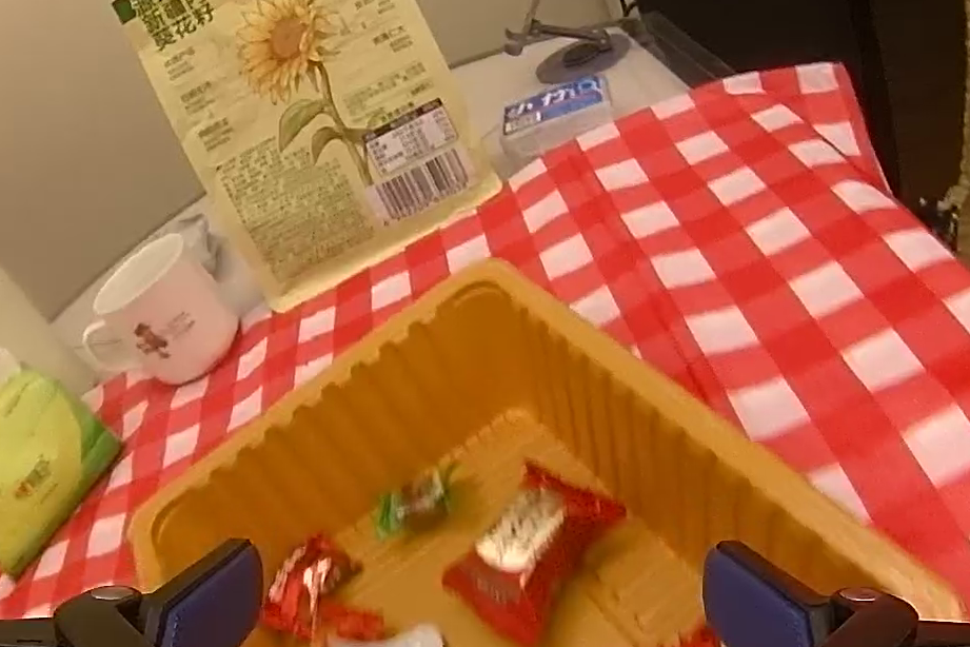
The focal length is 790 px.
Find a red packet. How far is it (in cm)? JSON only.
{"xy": [517, 567], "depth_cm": 28.4}
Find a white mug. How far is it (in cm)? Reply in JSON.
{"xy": [160, 315], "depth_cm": 51.1}
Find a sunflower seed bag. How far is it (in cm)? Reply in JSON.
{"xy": [289, 54], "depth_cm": 50.5}
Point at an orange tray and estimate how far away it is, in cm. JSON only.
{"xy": [488, 372], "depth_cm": 37.9}
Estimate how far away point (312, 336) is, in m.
0.516
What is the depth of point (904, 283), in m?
0.335
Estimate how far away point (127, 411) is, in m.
0.557
